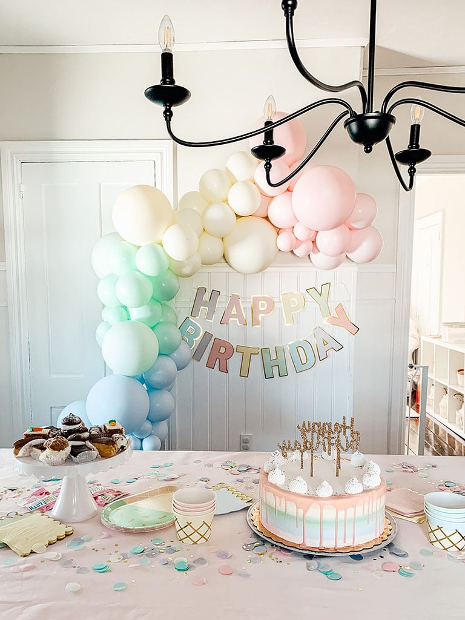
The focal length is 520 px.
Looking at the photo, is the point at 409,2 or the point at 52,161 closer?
the point at 409,2

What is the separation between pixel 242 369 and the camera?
10.2ft

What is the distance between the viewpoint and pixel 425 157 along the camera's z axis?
170 cm

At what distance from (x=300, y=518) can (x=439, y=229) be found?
5.22m

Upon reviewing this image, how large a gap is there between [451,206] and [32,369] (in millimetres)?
4420

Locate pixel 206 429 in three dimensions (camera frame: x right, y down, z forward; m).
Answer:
(-0.16, 0.73, 3.15)

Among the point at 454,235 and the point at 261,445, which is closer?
the point at 261,445

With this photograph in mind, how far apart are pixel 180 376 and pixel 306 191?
1.36m

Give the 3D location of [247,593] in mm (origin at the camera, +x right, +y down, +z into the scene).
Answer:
(31, 588, 1077)

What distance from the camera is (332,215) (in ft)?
7.85

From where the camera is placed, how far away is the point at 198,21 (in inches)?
107

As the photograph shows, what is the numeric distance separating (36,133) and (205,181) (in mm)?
1202

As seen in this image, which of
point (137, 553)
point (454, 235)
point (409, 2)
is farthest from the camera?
point (454, 235)

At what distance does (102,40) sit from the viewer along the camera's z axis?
9.68ft

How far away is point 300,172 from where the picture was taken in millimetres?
2627

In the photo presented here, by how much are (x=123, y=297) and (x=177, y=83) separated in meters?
1.40

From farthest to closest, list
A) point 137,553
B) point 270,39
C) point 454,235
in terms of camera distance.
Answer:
1. point 454,235
2. point 270,39
3. point 137,553

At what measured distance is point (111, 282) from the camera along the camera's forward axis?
258cm

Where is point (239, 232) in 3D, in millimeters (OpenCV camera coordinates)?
(36, -405, 2699)

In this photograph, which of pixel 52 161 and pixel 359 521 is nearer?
pixel 359 521

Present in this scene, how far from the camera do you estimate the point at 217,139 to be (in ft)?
9.84

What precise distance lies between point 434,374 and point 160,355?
11.2 ft

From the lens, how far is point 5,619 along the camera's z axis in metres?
1.01
